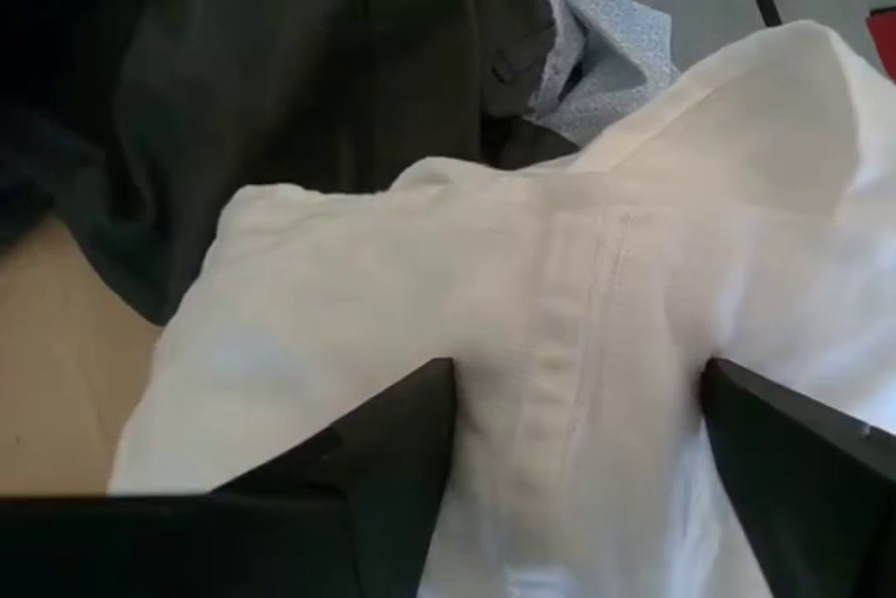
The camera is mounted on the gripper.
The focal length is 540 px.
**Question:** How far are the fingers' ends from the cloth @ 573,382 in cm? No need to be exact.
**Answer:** 1 cm

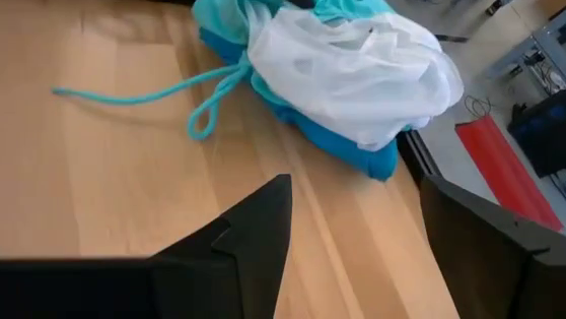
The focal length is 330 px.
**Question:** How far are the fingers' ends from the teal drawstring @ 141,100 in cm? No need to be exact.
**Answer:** 24 cm

